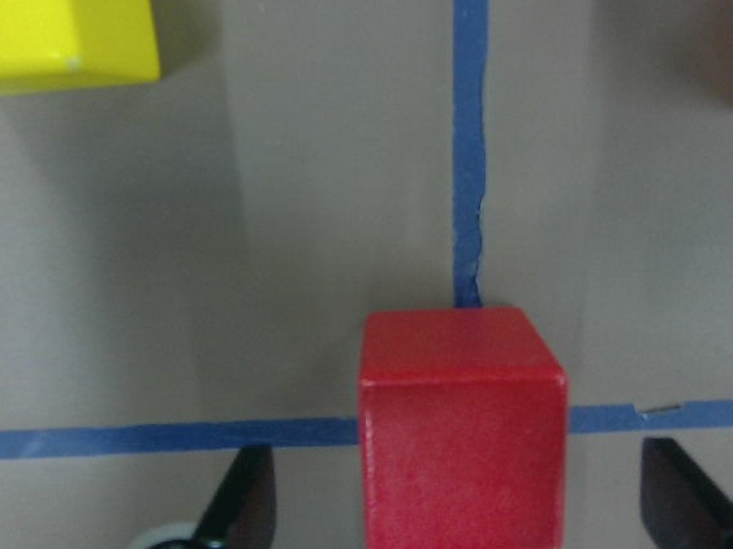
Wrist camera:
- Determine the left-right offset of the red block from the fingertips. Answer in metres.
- 0.002 m to the right
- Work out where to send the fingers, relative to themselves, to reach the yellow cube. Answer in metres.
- 0.084 m to the left, 0.111 m up and 0.022 m back
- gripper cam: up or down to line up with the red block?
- up
